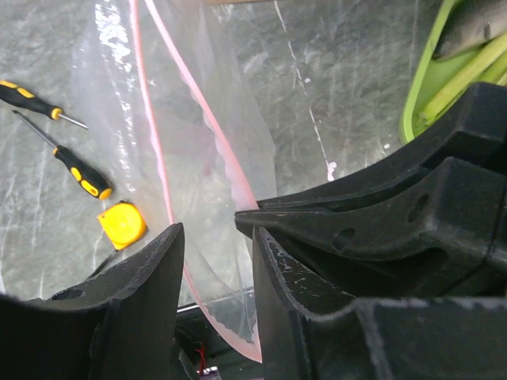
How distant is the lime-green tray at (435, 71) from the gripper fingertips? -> 44.7 centimeters.
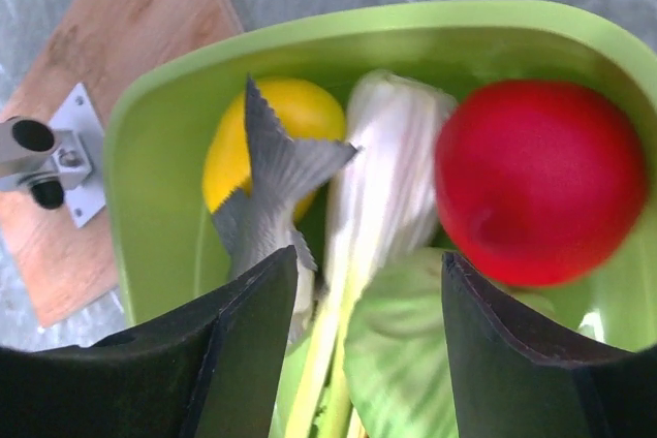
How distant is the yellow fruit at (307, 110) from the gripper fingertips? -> 8.6 centimeters.
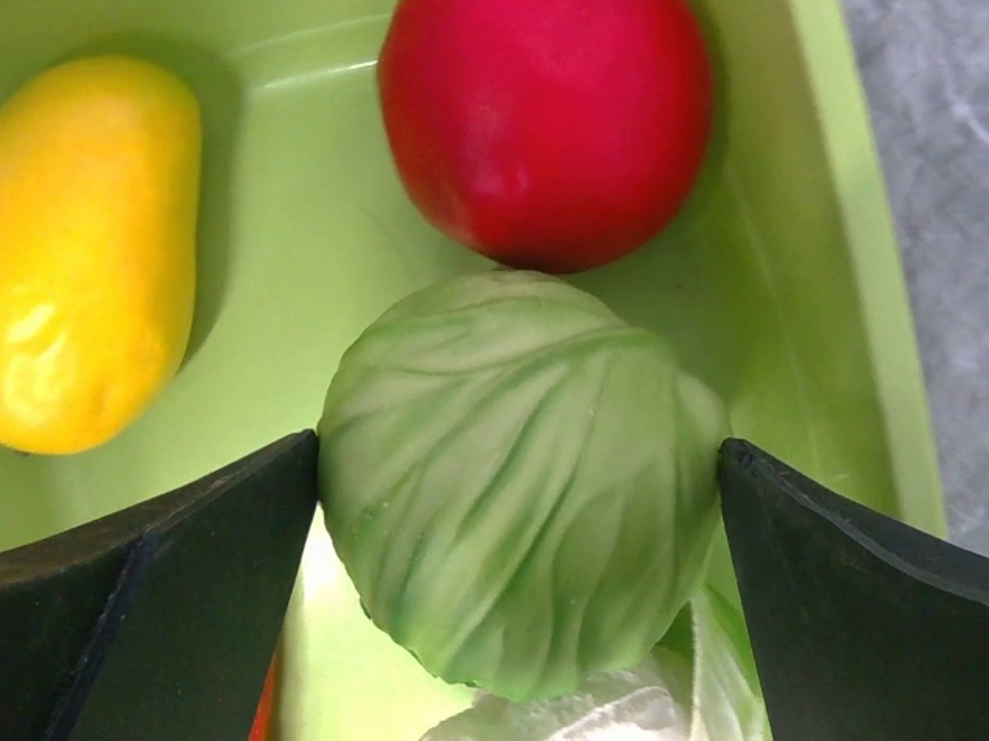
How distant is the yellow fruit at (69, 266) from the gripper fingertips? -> 13.2 centimeters.
